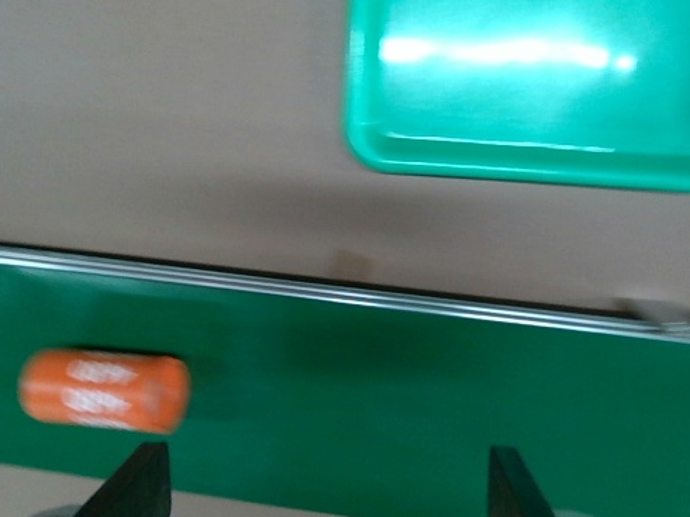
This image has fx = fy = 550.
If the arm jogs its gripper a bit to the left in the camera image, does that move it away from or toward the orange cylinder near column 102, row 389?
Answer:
toward
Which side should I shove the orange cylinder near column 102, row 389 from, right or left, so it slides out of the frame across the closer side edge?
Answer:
right
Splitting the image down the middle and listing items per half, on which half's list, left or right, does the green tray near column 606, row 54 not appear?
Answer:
left
